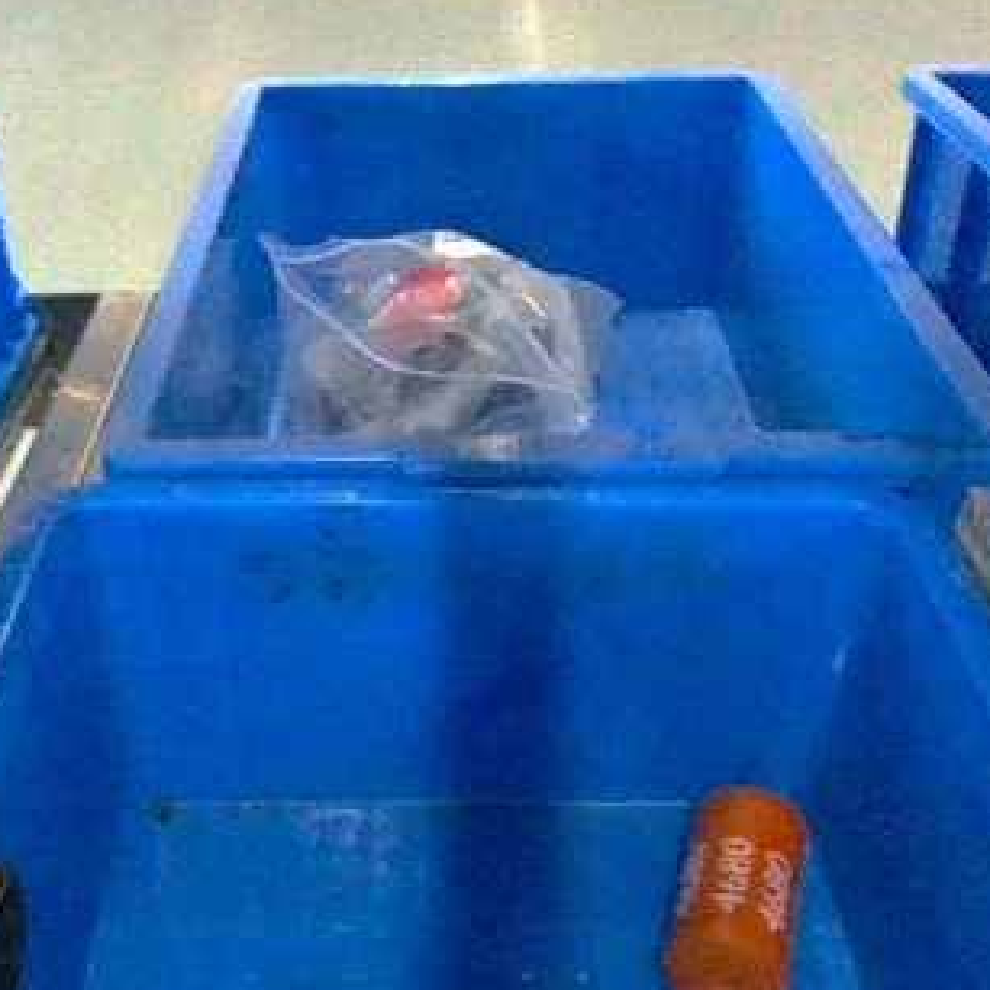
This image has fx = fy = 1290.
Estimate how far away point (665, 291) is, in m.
0.905
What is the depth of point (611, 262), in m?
0.896
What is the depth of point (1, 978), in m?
0.097
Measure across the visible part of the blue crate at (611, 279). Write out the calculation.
Actual size ≈ 35.2 cm
Edge pixels: (171, 265), (918, 289)
Size in pixels = √((918 - 171)² + (289 - 265)²) = 747 px
